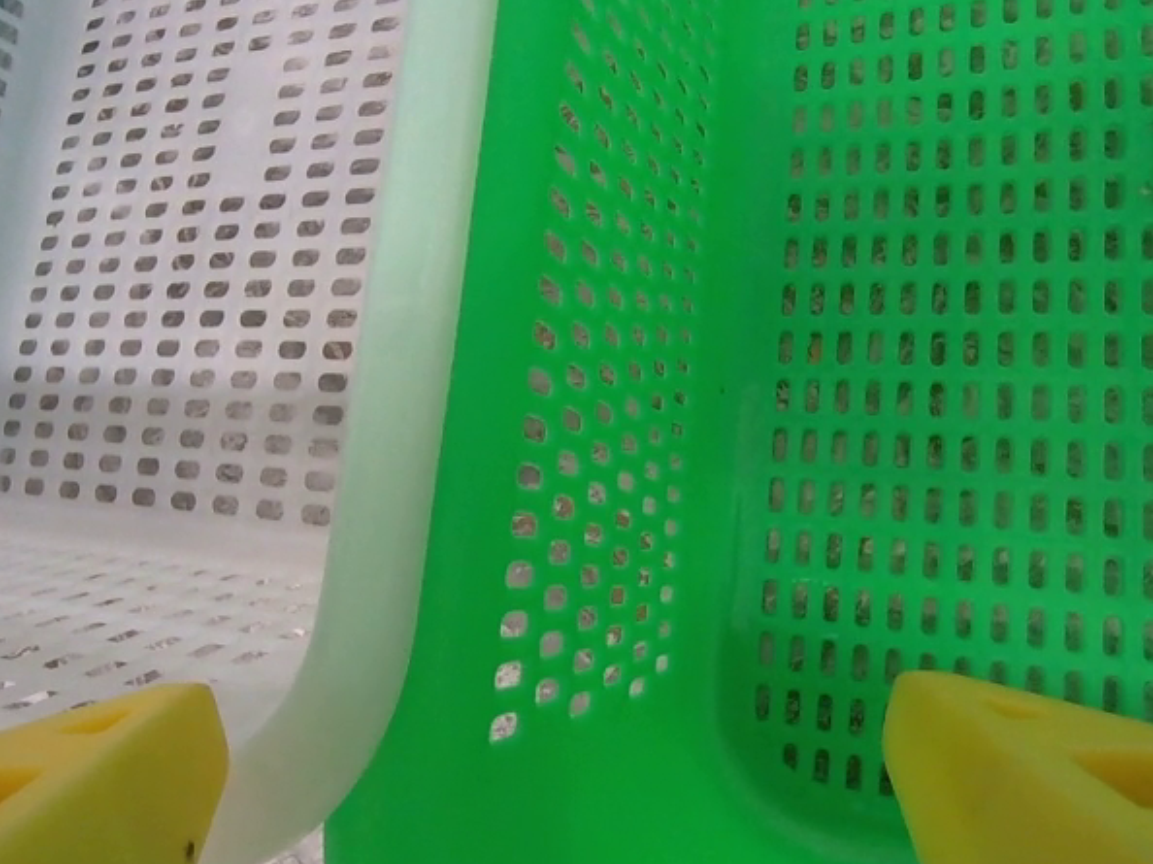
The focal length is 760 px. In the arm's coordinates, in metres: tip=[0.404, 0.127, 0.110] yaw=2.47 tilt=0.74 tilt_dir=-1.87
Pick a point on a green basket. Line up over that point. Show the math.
Green basket: pixel (804, 432)
Spot straight below the gripper: (667, 666)
Offset right in the picture ≈ 0.034 m
Offset up in the picture ≈ 0.052 m
Picture right, in the arm's axes = (cos(yaw), sin(yaw)) = (cos(2.47), sin(2.47)) = (-0.783, 0.622)
Picture up, in the arm's axes = (-sin(yaw), cos(yaw)) = (-0.622, -0.783)
Move = offset right · picture right + offset up · picture up = 0.034 · (-0.783, 0.622) + 0.052 · (-0.622, -0.783) = (-0.059, -0.020) m
New position = tip + move = (0.404, 0.127) + (-0.059, -0.020) = (0.345, 0.107) m
Distance to move = √((-0.059)² + (-0.020)²) = 0.062 m
Lined up before moving (within 0.02 m)? 0.062 ≥ 0.02, so no
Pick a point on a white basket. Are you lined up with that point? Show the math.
White basket: pixel (162, 331)
Spot straight below the gripper: (667, 666)
Offset right in the picture ≈ -0.157 m
Offset up in the picture ≈ 0.103 m
Picture right, in the arm's axes = (cos(yaw), sin(yaw)) = (cos(2.47), sin(2.47)) = (-0.783, 0.622)
Picture up, in the arm's axes = (-sin(yaw), cos(yaw)) = (-0.622, -0.783)
Move = offset right · picture right + offset up · picture up = -0.157 · (-0.783, 0.622) + 0.103 · (-0.622, -0.783) = (0.059, -0.178) m
New position = tip + move = (0.404, 0.127) + (0.059, -0.178) = (0.463, -0.051) m
Distance to move = √(0.059² + (-0.178)²) = 0.188 m
Lined up (within 0.02 m)? 0.188 ≥ 0.02, so no
